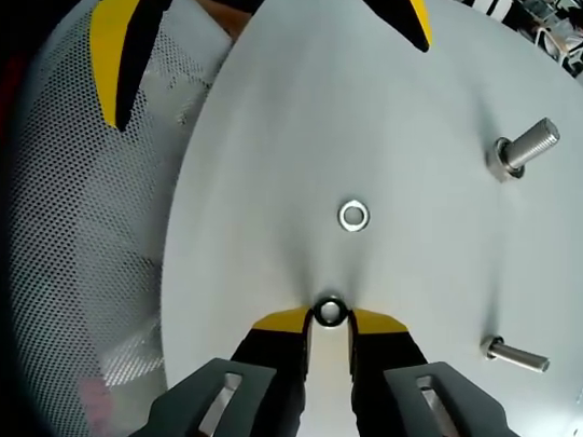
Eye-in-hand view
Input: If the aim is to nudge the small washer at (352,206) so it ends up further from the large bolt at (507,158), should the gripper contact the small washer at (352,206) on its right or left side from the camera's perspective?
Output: right
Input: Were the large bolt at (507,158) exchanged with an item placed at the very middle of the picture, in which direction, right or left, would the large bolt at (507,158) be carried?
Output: left
